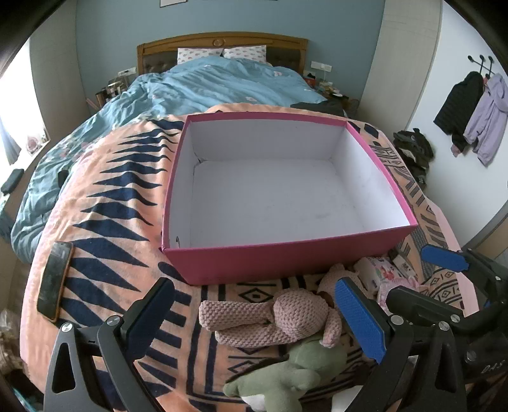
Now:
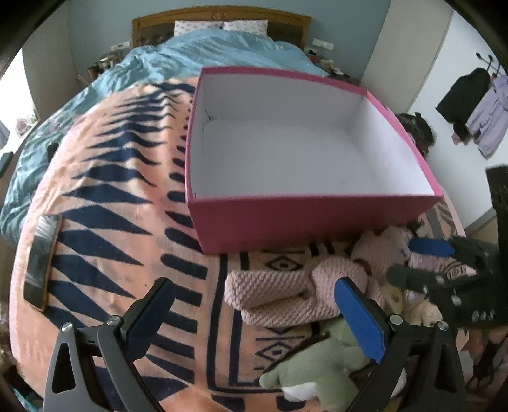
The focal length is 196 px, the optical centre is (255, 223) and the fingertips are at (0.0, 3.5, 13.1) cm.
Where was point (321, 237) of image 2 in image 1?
[293, 271]
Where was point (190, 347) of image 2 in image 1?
[175, 359]
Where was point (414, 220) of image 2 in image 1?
[392, 248]
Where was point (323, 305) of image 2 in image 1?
[280, 331]
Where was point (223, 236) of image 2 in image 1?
[202, 273]
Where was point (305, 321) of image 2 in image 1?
[264, 344]
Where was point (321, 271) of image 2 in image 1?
[278, 304]
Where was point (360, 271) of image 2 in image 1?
[315, 305]
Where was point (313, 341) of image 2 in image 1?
[272, 361]
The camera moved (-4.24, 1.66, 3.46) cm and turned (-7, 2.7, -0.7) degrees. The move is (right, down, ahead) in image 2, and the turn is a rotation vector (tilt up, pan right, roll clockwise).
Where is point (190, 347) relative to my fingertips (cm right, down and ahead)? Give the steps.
In image 1: (175, 359)
Lens distortion: too large to triangulate
Depth by eye: about 15.3 cm
Right of the camera: about -6.2 cm
Down from the camera: about 12.0 cm
From the fingertips = (right, down, depth) - fingertips = (-6.2, 12.0, 15.3) - (0.0, 3.5, 13.1) = (-6.2, 8.5, 2.2) cm
Would the fingertips close on that exact spot? no
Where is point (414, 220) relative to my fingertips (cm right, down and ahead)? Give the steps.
In image 1: (392, 248)
Lens distortion: too large to triangulate
Depth by eye: about 22.8 cm
Right of the camera: about 24.6 cm
Down from the camera: about -0.4 cm
From the fingertips = (right, down, depth) - fingertips = (24.6, -0.4, 22.8) - (0.0, 3.5, 13.1) = (24.6, -3.9, 9.7) cm
Would the fingertips close on that exact spot? no
